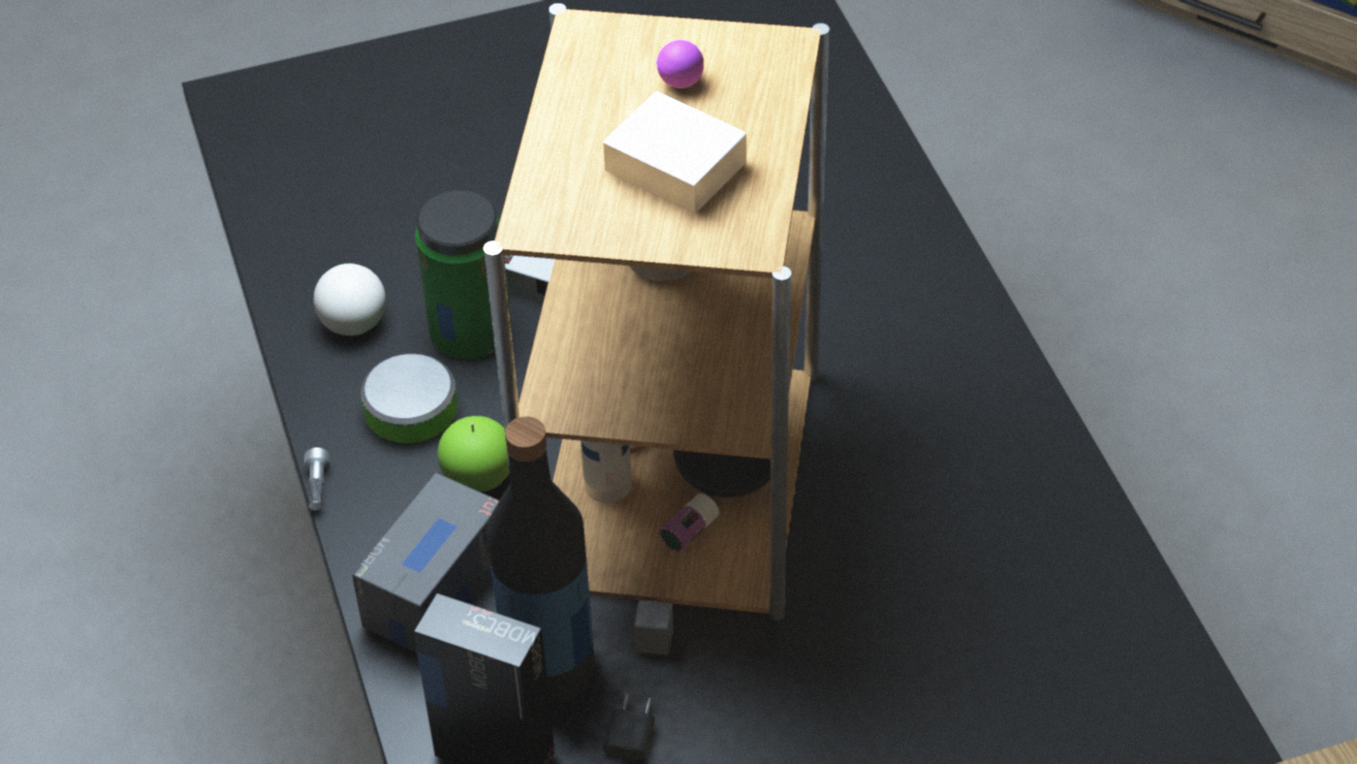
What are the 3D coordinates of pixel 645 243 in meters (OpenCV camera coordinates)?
(-0.024, -0.101, 1.815)

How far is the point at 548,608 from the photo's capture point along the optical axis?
1946 millimetres

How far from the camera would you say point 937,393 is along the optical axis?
2263 mm

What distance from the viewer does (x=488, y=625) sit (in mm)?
1885

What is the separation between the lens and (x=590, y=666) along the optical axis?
2.046 metres

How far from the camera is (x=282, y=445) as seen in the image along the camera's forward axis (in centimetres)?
326.8

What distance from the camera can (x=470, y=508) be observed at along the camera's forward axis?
2.089 m

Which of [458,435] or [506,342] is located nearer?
[506,342]

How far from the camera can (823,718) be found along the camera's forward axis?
202.8 cm

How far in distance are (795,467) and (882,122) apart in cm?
47.0

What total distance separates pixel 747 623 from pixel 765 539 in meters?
0.087

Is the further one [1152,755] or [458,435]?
[458,435]

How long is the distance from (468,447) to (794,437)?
0.967ft

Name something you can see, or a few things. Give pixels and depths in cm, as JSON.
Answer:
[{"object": "jar", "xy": [457, 271], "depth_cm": 220.9}, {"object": "box", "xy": [426, 559], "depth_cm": 205.3}]

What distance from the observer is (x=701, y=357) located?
2.014 m

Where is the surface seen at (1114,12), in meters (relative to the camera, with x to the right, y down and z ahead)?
(0.672, -0.570, 3.819)

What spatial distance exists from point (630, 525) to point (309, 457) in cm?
29.4

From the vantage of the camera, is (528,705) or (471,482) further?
(471,482)
